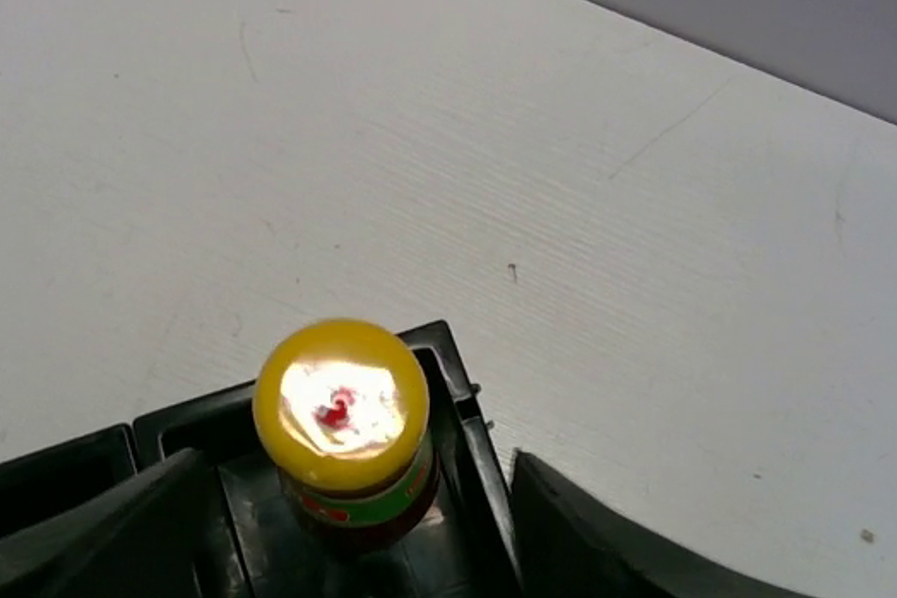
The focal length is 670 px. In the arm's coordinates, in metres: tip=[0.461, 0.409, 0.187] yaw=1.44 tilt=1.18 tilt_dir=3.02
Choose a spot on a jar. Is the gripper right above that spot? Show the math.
Jar: at (341, 401)
Where the gripper would land: (357, 468)
Offset right in the image ≈ -0.001 m
Offset up in the image ≈ 0.007 m
Image right, in the arm's axes = (cos(yaw), sin(yaw)) = (cos(1.44), sin(1.44)) = (0.130, 0.991)
Image up, in the arm's axes = (-sin(yaw), cos(yaw)) = (-0.991, 0.130)
Move = offset right · image right + offset up · image up = -0.001 · (0.130, 0.991) + 0.007 · (-0.991, 0.130) = (-0.007, 0.000) m
Target = tip + move = (0.461, 0.409) + (-0.007, 0.000) = (0.454, 0.409) m
Distance to move = √((-0.007)² + 0.000²) = 0.007 m
Lined up (within 0.02 m)? 0.007 < 0.02, so yes
